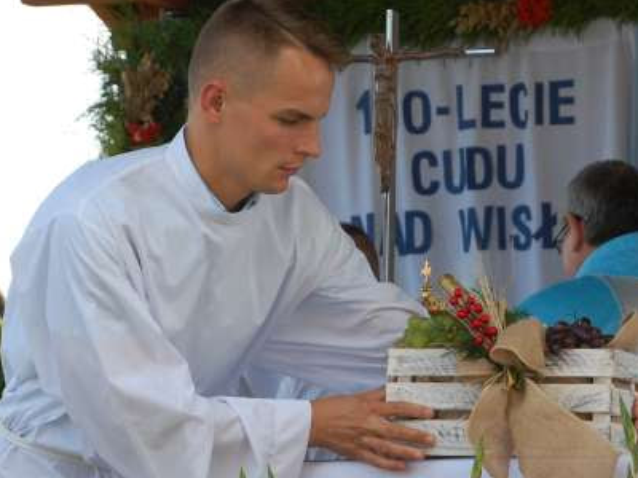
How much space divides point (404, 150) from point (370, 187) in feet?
0.61

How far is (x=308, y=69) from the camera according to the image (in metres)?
3.70

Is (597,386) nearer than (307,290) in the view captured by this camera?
Yes

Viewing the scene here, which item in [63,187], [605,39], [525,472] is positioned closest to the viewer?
[525,472]

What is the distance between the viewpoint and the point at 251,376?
4.41 m

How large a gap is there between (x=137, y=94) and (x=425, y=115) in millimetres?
1059

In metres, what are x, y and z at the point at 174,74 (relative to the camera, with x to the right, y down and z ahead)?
(-0.53, -0.61, 7.47)

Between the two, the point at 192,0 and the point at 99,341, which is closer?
the point at 99,341

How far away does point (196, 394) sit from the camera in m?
3.47

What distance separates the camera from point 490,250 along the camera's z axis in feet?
23.8

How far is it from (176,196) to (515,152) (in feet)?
11.7

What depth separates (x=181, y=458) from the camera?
3.41m

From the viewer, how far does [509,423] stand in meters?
3.30

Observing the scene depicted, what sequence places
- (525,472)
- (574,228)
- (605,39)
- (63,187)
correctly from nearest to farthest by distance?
(525,472) → (63,187) → (574,228) → (605,39)

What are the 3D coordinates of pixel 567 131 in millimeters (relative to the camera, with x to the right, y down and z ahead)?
(885, -384, 7154)

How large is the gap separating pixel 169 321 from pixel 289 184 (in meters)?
0.41

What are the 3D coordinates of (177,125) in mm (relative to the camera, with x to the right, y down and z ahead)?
(-526, -426, 7524)

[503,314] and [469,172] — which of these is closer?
[503,314]

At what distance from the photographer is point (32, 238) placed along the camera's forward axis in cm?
369

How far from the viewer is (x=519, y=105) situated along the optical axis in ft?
23.7

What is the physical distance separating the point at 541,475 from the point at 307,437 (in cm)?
44

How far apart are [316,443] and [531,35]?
3918mm

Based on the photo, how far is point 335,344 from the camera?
406 centimetres
